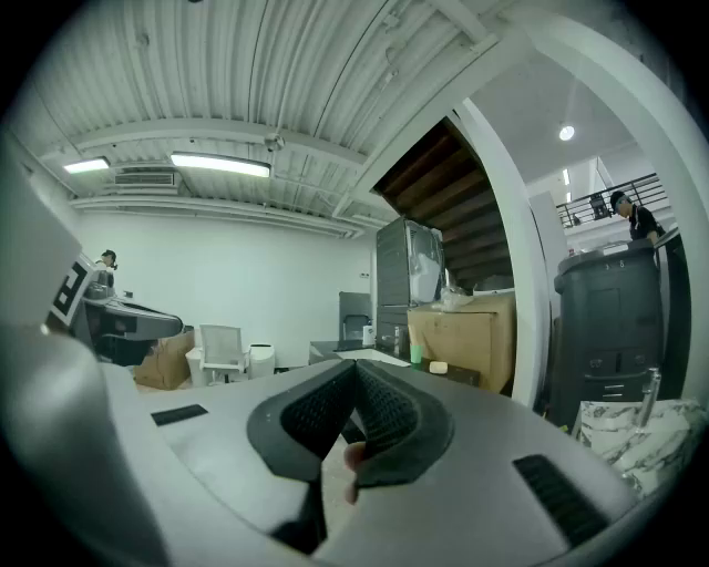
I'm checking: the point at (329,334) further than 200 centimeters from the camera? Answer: Yes
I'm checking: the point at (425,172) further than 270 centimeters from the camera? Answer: No
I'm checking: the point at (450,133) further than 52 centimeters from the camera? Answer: Yes
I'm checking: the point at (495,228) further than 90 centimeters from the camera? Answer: Yes
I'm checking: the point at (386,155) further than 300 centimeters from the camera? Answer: No
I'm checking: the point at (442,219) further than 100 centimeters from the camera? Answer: Yes
